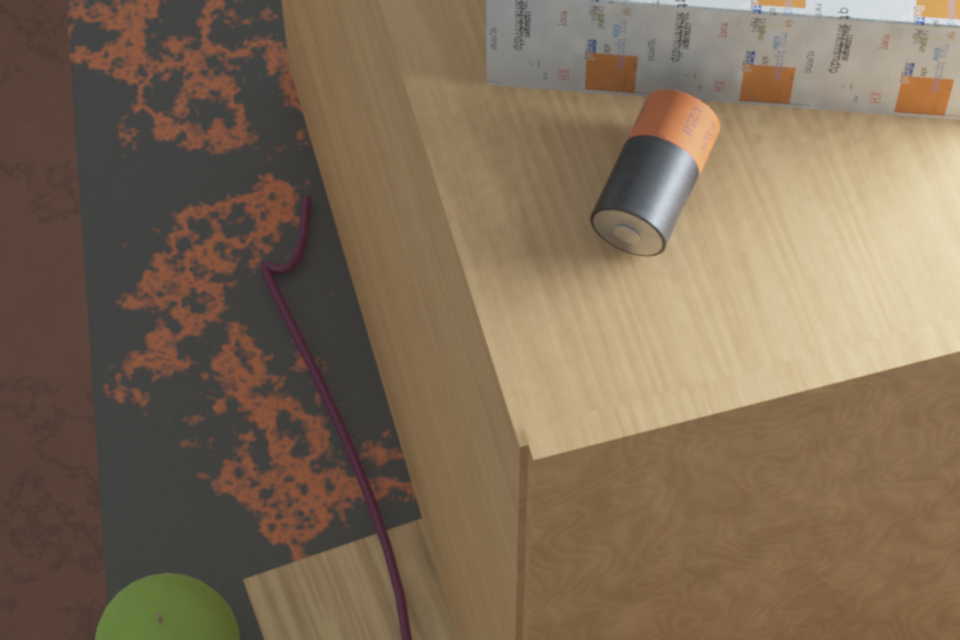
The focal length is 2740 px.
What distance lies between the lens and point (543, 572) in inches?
46.30

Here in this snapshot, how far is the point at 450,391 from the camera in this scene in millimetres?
1270

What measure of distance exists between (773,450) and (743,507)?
2.09 inches

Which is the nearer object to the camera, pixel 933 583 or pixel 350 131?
pixel 933 583

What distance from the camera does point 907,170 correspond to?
3.718 feet

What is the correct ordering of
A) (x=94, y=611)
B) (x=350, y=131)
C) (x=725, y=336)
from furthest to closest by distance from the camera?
(x=94, y=611) → (x=350, y=131) → (x=725, y=336)

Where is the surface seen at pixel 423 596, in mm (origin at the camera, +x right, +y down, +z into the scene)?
(-32, 157, 1555)

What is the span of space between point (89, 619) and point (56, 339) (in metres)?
0.285

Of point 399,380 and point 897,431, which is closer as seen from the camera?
point 897,431

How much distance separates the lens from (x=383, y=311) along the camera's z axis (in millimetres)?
1501

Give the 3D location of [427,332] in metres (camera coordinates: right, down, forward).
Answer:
(-0.025, 0.006, 1.306)

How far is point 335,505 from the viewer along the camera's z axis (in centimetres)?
158.3

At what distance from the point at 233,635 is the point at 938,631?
38.0 centimetres

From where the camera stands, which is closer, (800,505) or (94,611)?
(800,505)

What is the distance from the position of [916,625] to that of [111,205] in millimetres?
582

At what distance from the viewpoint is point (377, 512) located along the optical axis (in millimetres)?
1574

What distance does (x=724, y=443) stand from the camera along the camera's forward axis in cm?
110.9

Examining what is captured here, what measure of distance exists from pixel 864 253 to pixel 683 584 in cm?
20.0

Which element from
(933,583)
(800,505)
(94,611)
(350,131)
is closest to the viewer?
(800,505)

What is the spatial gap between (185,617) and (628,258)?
46.0 cm

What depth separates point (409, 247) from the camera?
129.2 centimetres

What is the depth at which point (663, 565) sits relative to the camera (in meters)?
1.208

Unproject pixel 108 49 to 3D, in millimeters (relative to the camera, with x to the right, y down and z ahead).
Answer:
(-235, -171, 1731)
